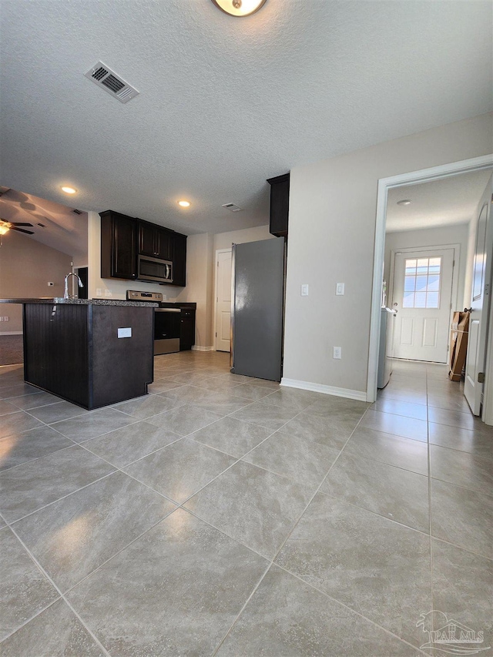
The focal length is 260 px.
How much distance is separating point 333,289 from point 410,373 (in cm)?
219

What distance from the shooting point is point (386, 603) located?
723 mm

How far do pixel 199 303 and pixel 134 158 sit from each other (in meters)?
3.06

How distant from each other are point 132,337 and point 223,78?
2.03 metres

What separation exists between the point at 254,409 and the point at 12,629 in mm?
1674

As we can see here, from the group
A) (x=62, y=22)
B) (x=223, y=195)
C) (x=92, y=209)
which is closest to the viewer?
(x=62, y=22)

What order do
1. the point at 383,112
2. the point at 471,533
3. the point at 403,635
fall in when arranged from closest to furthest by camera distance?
1. the point at 403,635
2. the point at 471,533
3. the point at 383,112

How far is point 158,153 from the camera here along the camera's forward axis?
2639mm

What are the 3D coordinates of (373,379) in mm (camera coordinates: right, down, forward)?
(1166, 468, 2436)

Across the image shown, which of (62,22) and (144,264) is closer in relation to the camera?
(62,22)

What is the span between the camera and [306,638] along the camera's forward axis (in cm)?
64

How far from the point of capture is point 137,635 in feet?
2.08

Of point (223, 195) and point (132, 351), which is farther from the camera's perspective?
point (223, 195)

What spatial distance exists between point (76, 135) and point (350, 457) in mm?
3361

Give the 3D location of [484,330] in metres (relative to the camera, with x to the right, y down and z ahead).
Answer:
(1.89, 0.02, 2.10)

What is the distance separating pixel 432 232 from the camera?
4.75 m

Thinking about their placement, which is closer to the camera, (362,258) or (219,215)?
(362,258)

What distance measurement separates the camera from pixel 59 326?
2301 millimetres

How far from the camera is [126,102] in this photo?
1972mm

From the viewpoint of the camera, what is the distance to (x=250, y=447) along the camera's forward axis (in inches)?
61.2

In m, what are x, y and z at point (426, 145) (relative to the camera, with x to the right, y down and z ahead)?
(1.48, -1.50, 2.18)

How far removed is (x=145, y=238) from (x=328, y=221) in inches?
135

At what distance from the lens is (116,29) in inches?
58.0
